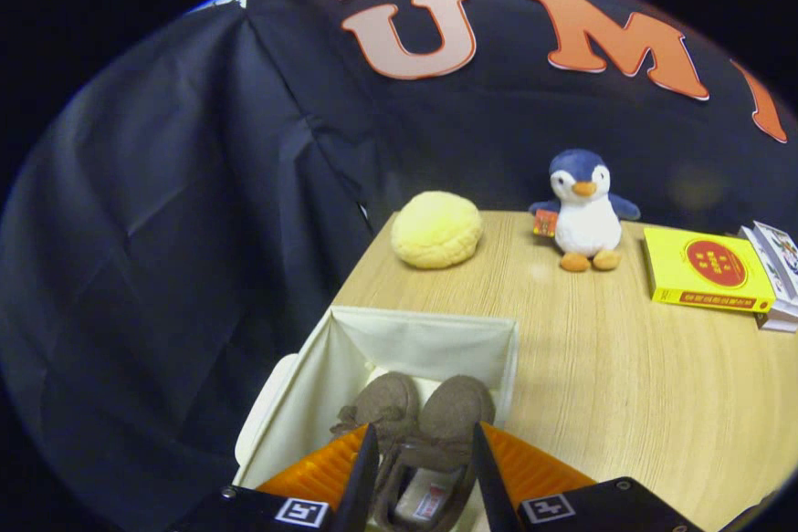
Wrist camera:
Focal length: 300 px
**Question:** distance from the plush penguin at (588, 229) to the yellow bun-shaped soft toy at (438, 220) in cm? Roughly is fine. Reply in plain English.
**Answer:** The distance from the plush penguin at (588, 229) to the yellow bun-shaped soft toy at (438, 220) is 25 cm.

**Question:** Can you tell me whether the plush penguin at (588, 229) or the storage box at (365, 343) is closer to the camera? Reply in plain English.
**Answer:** Weighing the plush penguin at (588, 229) against the storage box at (365, 343) for camera distance, the nearer is the storage box.

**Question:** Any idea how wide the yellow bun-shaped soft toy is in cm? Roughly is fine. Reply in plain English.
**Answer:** To fit around the yellow bun-shaped soft toy, the fingers should spread 16 cm.

